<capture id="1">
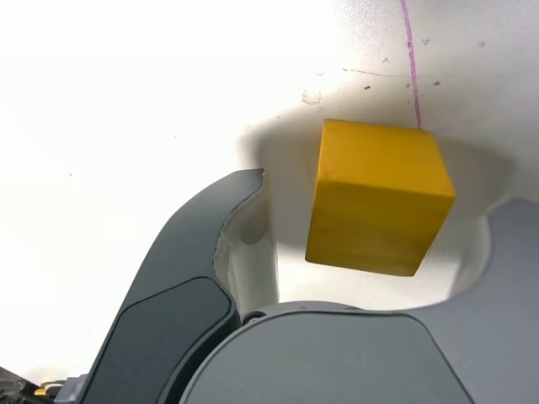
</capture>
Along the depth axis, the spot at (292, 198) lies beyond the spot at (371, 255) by 5 cm.
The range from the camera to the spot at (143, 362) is 6 cm.
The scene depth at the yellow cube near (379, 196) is 9 cm.
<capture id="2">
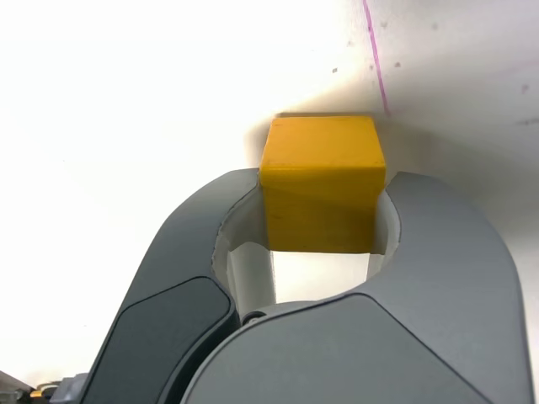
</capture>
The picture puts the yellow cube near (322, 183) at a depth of 10 cm.
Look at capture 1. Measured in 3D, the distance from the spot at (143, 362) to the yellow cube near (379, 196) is 7 cm.
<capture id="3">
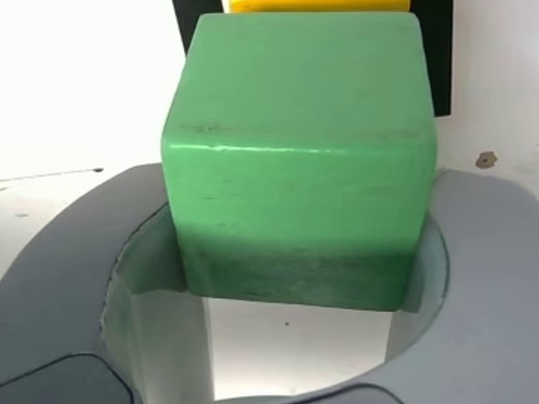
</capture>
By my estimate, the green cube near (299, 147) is 9 cm from the camera.
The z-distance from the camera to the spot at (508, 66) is 22 cm.
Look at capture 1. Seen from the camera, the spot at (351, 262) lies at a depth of 11 cm.
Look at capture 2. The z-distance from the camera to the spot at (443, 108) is 13 cm.
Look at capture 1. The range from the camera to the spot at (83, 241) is 22 cm.
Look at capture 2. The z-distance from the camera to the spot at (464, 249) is 7 cm.
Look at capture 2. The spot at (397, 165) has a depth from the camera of 15 cm.
